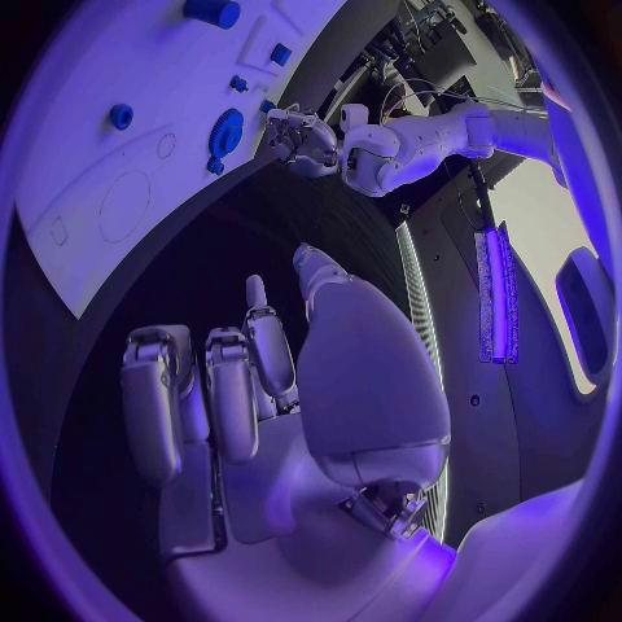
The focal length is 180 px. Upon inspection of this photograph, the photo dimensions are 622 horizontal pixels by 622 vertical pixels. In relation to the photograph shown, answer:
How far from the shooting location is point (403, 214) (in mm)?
2420

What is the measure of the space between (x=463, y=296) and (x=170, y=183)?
1.95 meters

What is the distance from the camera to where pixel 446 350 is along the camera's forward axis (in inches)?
47.31

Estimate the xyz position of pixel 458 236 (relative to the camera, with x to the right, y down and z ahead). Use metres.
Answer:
(1.751, -0.688, 1.501)

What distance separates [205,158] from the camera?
186 mm

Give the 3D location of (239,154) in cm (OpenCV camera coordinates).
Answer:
(-12.8, -23.8, 26.8)

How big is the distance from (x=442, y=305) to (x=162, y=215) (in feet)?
6.43

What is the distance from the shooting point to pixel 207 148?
6.91 inches

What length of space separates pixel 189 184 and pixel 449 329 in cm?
181.1

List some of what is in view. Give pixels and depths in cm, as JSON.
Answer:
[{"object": "gear", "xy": [224, 134], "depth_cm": 17.2}]

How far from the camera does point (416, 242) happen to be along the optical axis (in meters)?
2.11

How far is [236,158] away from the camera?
10.59 inches

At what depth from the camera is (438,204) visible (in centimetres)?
198.2

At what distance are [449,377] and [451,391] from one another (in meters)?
0.10

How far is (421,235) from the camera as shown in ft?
6.81
